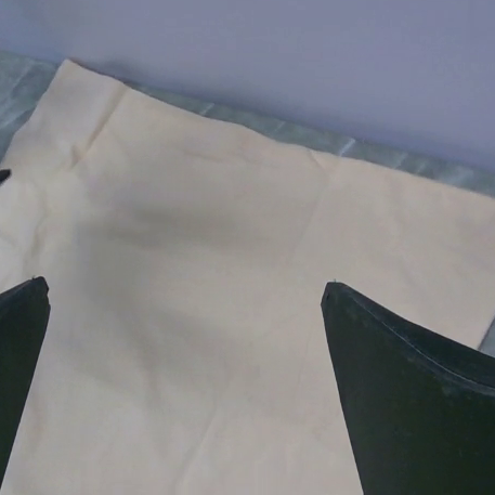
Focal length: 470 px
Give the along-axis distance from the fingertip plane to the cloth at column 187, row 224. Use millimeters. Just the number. 209
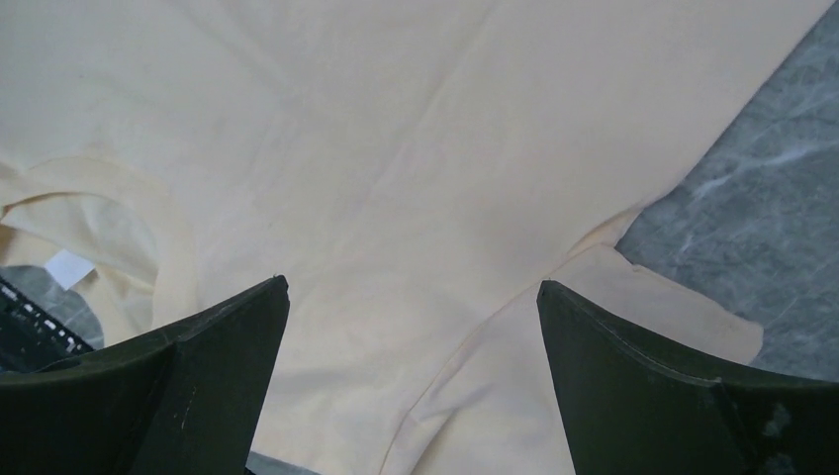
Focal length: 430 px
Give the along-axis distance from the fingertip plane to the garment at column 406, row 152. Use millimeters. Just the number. 115
